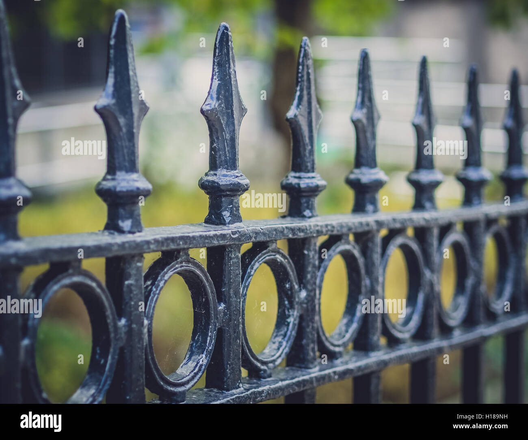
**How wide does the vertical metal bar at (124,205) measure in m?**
0.025

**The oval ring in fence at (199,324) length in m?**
0.112

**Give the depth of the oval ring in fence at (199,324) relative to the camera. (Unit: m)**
0.663

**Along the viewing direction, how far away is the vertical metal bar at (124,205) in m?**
0.632

